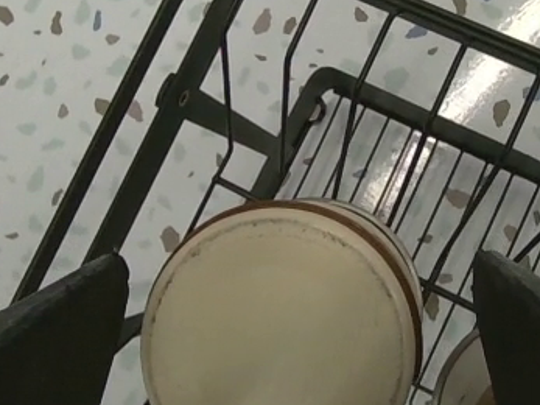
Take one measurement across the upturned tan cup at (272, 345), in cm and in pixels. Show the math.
Actual span ≈ 6.6 cm
Endpoints: (140, 345), (422, 345)
Span in the image = 422 - 140 = 282 px
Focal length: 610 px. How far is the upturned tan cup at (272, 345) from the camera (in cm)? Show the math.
Distance from the camera = focal length × actual span / span in the image = 610 × 6.6 / 282 = 14.3 cm
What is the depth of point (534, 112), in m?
0.42
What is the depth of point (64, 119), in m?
0.46
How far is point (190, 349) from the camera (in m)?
0.14
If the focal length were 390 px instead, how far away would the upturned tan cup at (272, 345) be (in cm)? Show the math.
Distance from the camera = focal length × actual span / span in the image = 390 × 6.6 / 282 = 9.1 cm
